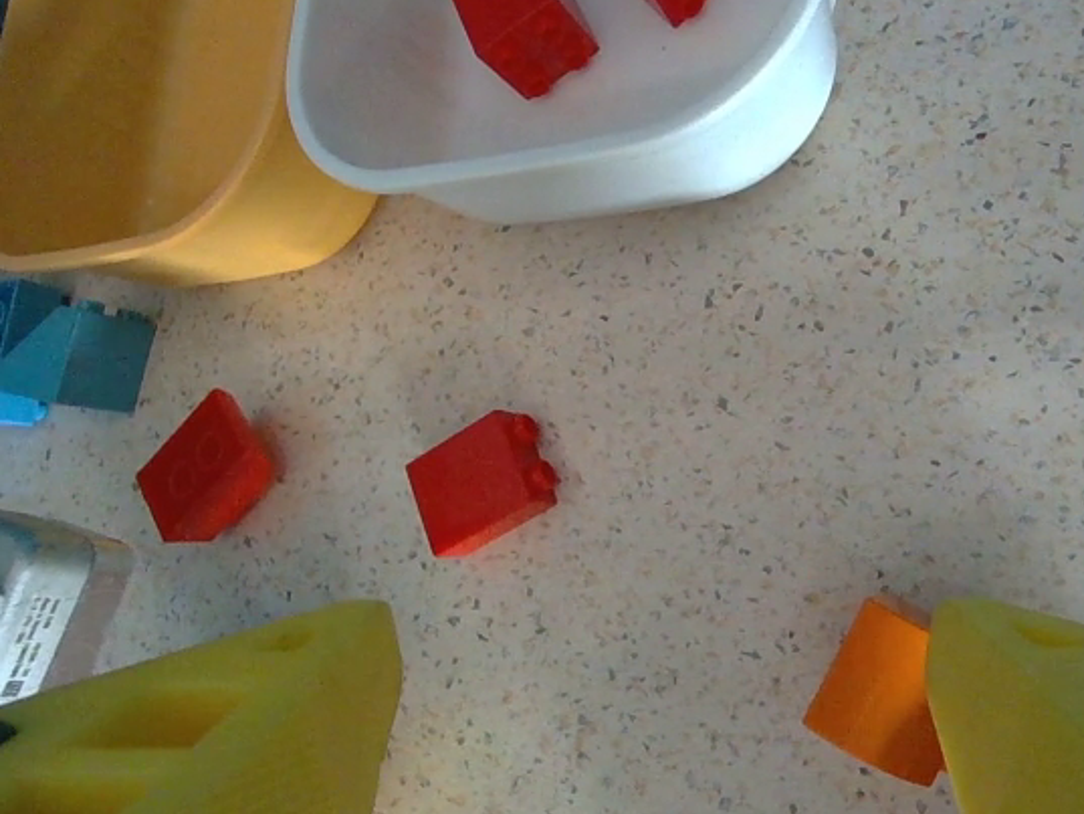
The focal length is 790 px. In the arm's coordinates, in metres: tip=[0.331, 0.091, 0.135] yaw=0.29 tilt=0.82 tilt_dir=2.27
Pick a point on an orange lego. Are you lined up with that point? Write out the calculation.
Orange lego: at (869, 709)
Going straight down, the gripper lands at: (848, 598)
Error right in the image ≈ 0.008 m
Error up in the image ≈ -0.021 m
Image right, in the arm's axes = (cos(yaw), sin(yaw)) = (cos(0.29), sin(0.29)) = (0.958, 0.286)
Image up, in the arm's axes = (-sin(yaw), cos(yaw)) = (-0.286, 0.958)
Move = error right × image right + error up × image up = 0.008 × (0.958, 0.286) + (-0.021) × (-0.286, 0.958) = (0.014, -0.018) m
New position = tip + move = (0.331, 0.091) + (0.014, -0.018) = (0.345, 0.073) m
Length of the move = √(0.014² + (-0.018)²) = 0.023 m
Lined up (within 0.02 m)? 0.023 ≥ 0.02, so no
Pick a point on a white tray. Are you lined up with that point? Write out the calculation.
White tray: at (683, 114)
Going straight down, the gripper lands at: (848, 598)
Error right in the image ≈ -0.016 m
Error up in the image ≈ 0.106 m
Image right, in the arm's axes = (cos(yaw), sin(yaw)) = (cos(0.29), sin(0.29)) = (0.958, 0.286)
Image up, in the arm's axes = (-sin(yaw), cos(yaw)) = (-0.286, 0.958)
Move = error right × image right + error up × image up = -0.016 × (0.958, 0.286) + 0.106 × (-0.286, 0.958) = (-0.046, 0.097) m
New position = tip + move = (0.331, 0.091) + (-0.046, 0.097) = (0.285, 0.188) m
Length of the move = √((-0.046)² + 0.097²) = 0.107 m
Lined up (within 0.02 m)? 0.107 ≥ 0.02, so no
